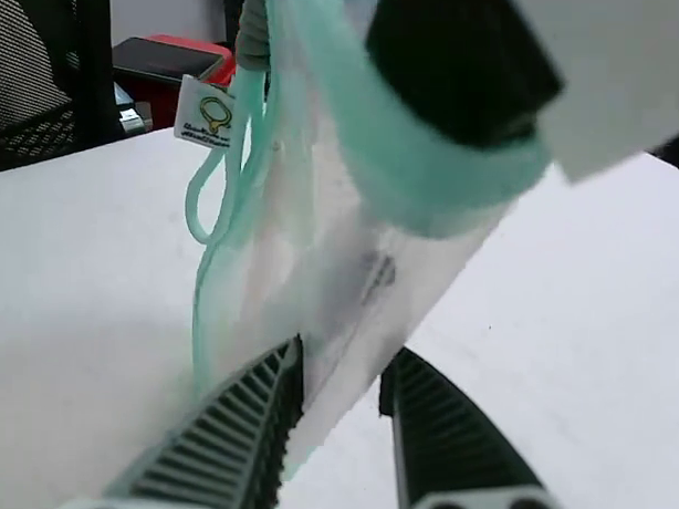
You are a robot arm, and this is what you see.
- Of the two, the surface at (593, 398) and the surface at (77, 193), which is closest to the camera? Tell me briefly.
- The closer one is the surface at (593, 398).
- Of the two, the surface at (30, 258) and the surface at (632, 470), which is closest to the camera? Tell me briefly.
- The closer one is the surface at (632, 470).
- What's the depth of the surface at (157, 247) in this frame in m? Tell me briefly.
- About 0.352 m.
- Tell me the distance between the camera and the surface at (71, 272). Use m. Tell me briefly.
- The depth is 0.329 m.
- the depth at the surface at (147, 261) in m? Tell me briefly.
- 0.341 m from the camera.
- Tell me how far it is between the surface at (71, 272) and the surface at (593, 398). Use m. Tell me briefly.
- ~0.336 m
